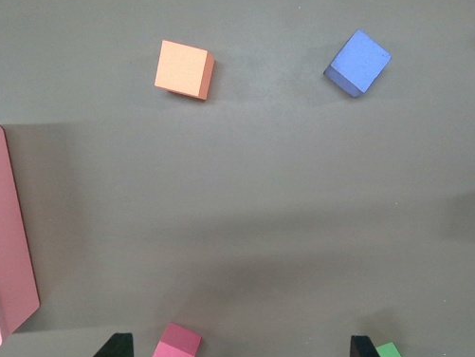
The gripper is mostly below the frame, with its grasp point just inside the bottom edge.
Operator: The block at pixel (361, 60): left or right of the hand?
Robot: Right.
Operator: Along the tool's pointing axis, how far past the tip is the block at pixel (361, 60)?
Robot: 329 millimetres.
